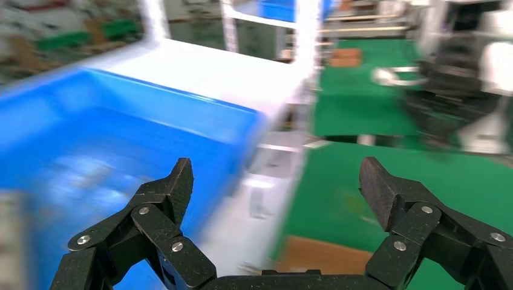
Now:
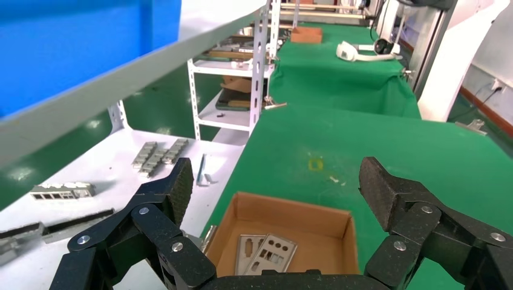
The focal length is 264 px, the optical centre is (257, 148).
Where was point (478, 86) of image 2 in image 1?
out of view
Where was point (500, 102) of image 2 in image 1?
out of view
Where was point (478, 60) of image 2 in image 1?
out of view
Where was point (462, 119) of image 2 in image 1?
out of view
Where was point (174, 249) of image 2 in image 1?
on the gripper
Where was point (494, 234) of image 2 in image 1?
on the gripper
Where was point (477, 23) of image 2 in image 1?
out of view
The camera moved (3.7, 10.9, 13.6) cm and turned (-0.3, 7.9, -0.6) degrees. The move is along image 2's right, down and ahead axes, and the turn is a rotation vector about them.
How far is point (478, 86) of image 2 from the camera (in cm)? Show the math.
In image 1: out of view, so can't triangulate
Depth ~ 289.1 cm
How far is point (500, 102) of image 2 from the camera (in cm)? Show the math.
In image 1: out of view, so can't triangulate
Depth ~ 258.8 cm
